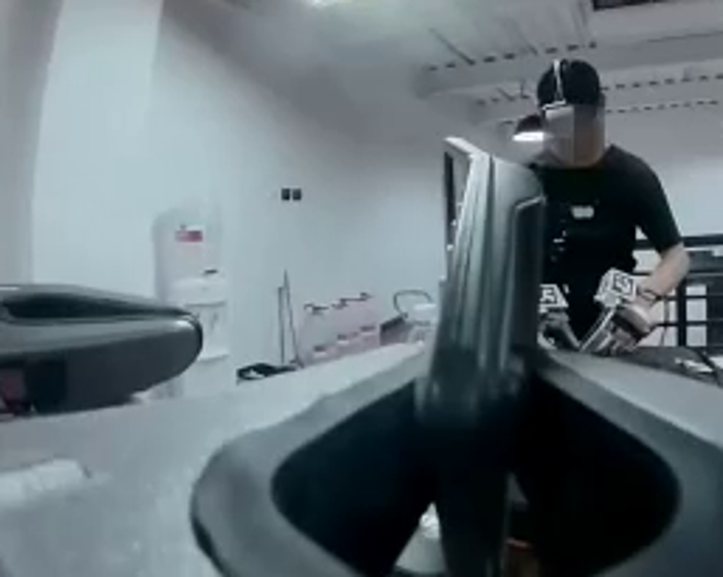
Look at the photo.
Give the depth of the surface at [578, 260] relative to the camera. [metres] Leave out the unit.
1.03
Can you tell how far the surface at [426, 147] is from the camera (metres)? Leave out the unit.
4.62
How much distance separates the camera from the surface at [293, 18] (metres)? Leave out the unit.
2.81
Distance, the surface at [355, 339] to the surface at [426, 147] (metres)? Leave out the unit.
2.33
